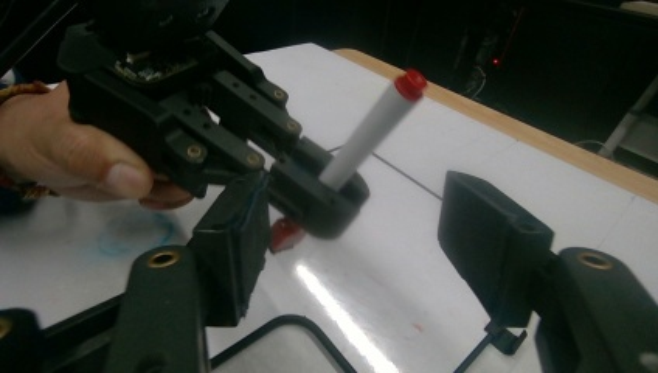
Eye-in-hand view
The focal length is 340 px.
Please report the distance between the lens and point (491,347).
0.192 meters

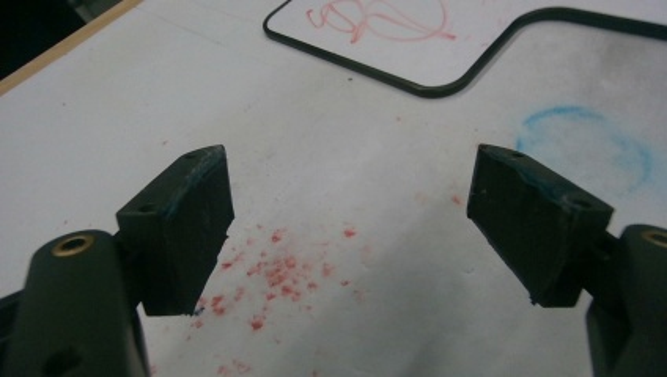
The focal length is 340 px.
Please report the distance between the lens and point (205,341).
0.133 meters

